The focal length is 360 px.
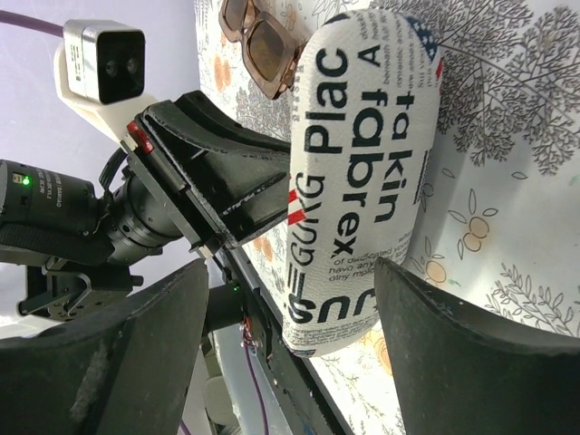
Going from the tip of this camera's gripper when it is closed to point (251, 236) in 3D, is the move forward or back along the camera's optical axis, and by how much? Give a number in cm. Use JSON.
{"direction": "forward", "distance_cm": 7.3}

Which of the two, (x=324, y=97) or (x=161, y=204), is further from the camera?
(x=161, y=204)

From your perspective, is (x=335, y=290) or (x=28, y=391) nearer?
(x=28, y=391)

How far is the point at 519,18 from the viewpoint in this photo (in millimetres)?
120

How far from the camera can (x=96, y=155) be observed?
0.643 m

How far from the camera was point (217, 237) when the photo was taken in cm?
22.7

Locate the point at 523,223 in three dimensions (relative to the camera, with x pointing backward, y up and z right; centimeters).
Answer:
(-13.3, -0.1, 8.7)

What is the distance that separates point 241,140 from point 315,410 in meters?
0.292

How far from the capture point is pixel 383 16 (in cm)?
11.7

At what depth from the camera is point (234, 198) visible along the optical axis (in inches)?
8.84

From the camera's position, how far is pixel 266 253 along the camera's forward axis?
42.3cm

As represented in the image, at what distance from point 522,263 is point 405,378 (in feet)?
0.223

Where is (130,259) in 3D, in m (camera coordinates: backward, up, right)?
(-0.283, -0.031, -0.131)

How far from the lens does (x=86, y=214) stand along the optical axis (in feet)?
0.800

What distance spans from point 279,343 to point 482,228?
34.3cm

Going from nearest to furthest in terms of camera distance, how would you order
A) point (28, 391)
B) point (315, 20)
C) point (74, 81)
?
1. point (28, 391)
2. point (74, 81)
3. point (315, 20)

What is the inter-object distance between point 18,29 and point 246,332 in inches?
22.19

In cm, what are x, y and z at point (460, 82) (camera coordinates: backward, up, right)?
(-14.5, 5.7, 6.9)

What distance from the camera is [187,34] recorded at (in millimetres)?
606

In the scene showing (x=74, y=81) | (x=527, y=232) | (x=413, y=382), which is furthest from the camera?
(x=74, y=81)

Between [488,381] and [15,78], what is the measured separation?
709mm

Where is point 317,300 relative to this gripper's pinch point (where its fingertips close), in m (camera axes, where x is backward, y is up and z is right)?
(-0.002, -0.014, 0.012)

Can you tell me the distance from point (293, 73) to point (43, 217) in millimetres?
188

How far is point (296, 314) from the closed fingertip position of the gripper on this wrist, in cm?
2.3

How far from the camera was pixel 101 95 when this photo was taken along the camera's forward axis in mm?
208

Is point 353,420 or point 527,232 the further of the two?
point 353,420

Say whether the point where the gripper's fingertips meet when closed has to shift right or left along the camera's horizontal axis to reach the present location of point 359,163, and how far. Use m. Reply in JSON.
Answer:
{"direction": "right", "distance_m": 0.025}
